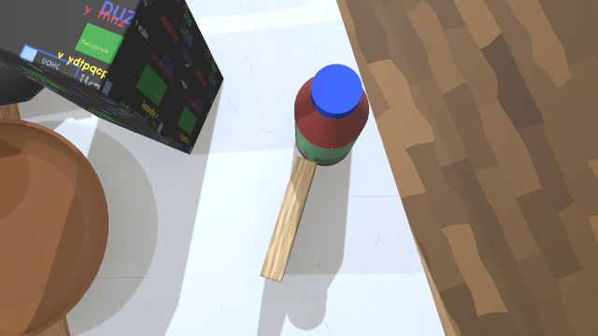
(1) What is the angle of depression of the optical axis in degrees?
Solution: about 82 deg
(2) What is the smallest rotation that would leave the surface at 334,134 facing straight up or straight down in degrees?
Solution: about 68 deg
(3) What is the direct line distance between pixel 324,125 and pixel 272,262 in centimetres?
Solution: about 11.1 cm
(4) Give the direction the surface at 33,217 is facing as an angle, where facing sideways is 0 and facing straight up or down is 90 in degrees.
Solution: about 90 deg
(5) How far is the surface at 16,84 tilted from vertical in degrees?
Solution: about 25 deg
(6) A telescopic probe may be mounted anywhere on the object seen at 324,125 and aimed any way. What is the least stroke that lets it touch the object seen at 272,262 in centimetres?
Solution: about 0.7 cm
